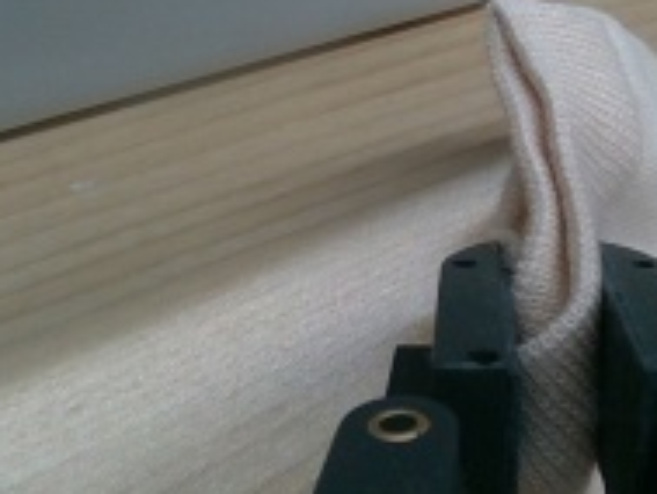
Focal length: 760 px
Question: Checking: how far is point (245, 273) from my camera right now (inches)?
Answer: About 5.3 inches

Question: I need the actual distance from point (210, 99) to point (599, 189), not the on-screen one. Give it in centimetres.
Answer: About 8.4 centimetres

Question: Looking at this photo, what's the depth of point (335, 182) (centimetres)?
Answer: About 14.6 centimetres

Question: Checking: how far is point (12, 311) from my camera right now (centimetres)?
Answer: About 12.9 centimetres

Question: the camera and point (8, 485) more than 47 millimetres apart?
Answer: Yep

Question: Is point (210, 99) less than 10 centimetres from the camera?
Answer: Nope

